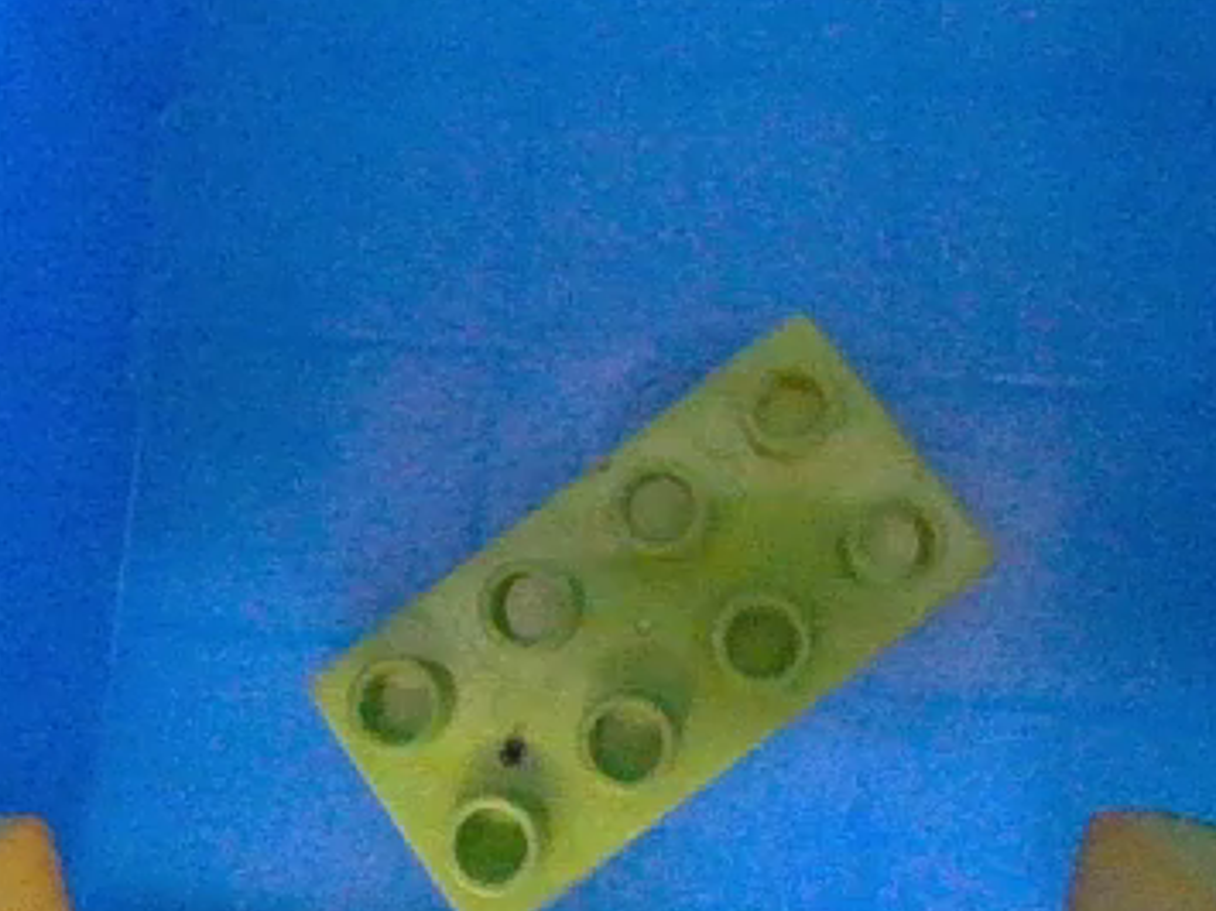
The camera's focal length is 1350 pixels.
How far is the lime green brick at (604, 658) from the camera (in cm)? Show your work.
Real size ≈ 6.1 cm
Opposite edges: (395, 817), (898, 436)
Apparent size = sqrt((898 - 395)^2 + (817 - 436)^2) = 631 px
Distance = focal length * real size / apparent size = 1350 * 6.1 / 631 = 13.1 cm
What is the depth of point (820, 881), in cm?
13.5
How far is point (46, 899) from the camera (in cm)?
9.0
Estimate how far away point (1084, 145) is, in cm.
13.7
